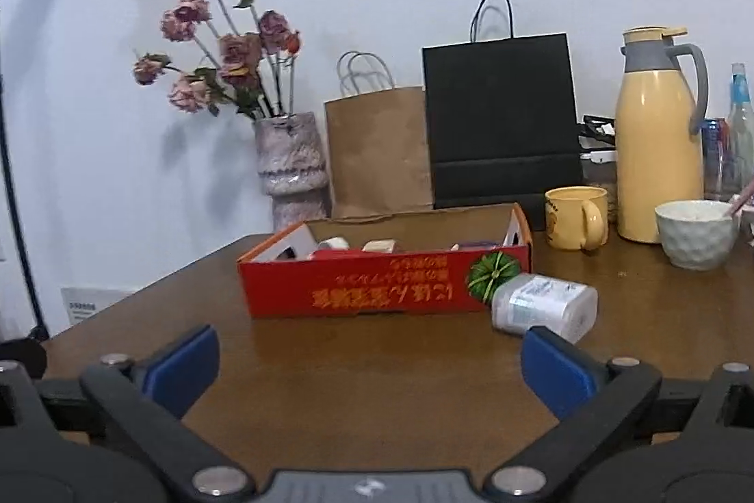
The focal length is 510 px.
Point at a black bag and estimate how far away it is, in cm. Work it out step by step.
Pixel: (501, 122)
Endpoints: (426, 114), (574, 105)
Span in pixels = sqrt((574 - 426)^2 + (114 - 105)^2) = 148 px
Real span: about 25.0 cm
Depth = focal length * real span / span in pixels = 510 * 25.0 / 148 = 86.1 cm
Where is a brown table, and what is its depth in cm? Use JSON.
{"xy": [371, 368], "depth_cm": 44.1}
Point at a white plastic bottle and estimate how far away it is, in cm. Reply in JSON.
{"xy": [545, 306], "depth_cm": 42.3}
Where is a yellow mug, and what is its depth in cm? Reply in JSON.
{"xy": [576, 217], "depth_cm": 68.2}
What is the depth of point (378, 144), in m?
0.937
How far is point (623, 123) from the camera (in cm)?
67.2
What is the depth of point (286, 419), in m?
0.367
